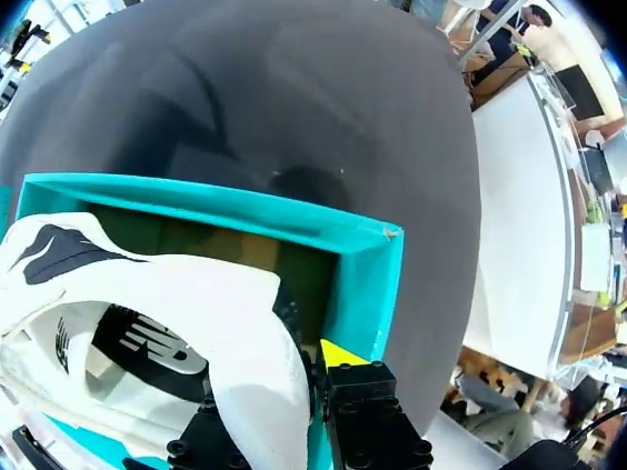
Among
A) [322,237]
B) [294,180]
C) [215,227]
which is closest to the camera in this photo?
[322,237]

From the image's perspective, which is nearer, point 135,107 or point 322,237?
point 322,237

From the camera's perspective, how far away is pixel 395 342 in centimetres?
27.6

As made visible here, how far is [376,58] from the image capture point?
32.2 centimetres

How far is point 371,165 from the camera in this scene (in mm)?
293

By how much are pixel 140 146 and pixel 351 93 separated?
12.37 inches

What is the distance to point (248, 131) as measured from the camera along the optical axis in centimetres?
27.3

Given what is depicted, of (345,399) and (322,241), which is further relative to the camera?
(322,241)

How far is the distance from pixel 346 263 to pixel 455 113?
362 mm

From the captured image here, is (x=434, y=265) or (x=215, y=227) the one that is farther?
(x=434, y=265)

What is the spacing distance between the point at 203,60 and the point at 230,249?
319mm

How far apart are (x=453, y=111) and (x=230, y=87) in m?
0.380

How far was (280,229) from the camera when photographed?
199 mm

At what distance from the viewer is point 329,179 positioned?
0.925ft

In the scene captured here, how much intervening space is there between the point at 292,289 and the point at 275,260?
38 mm

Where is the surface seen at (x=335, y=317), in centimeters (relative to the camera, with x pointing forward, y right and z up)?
(22.3, 2.2, -8.1)

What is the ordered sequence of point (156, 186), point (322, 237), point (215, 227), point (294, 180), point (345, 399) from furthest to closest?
point (294, 180), point (215, 227), point (322, 237), point (156, 186), point (345, 399)

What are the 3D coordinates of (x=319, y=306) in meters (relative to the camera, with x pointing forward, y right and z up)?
(0.259, 0.007, -0.081)

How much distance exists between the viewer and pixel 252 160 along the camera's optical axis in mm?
270

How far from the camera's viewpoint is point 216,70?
277 mm

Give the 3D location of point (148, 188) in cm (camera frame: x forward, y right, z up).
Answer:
(12.2, -10.5, 3.2)

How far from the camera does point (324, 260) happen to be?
0.264 metres

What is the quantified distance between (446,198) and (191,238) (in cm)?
34.9
